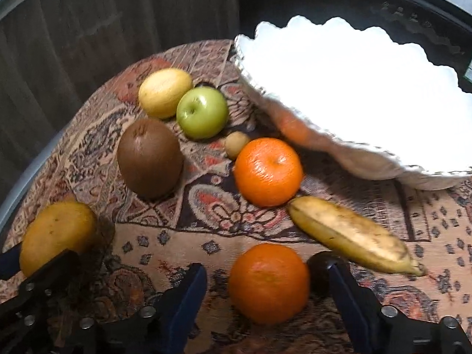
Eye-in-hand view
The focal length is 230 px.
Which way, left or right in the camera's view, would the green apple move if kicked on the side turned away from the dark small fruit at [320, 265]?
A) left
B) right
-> B
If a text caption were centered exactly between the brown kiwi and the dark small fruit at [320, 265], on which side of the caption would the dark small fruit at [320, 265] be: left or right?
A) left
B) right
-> B
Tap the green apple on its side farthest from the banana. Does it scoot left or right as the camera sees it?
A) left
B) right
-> B
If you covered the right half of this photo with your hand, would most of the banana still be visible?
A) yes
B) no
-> B
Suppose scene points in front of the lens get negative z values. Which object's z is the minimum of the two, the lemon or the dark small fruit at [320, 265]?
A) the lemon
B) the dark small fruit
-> A
